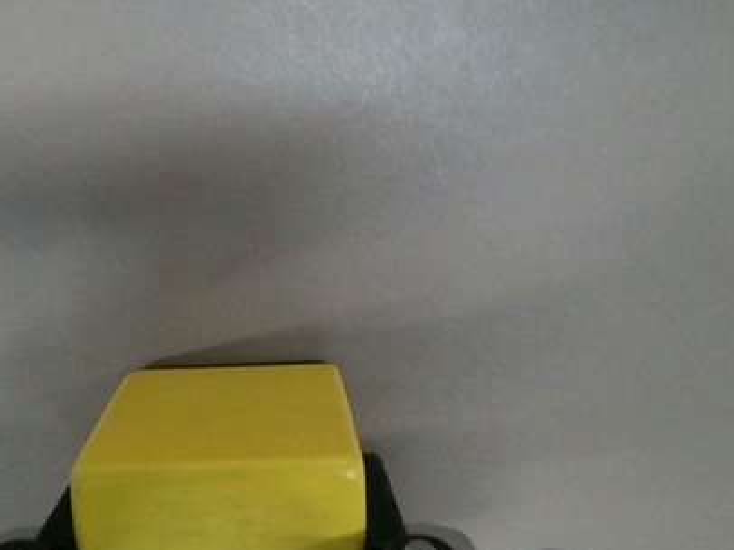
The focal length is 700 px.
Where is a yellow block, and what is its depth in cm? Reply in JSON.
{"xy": [216, 482], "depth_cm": 11.8}
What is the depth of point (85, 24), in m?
0.15
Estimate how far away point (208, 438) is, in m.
0.13
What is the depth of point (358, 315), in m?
0.16
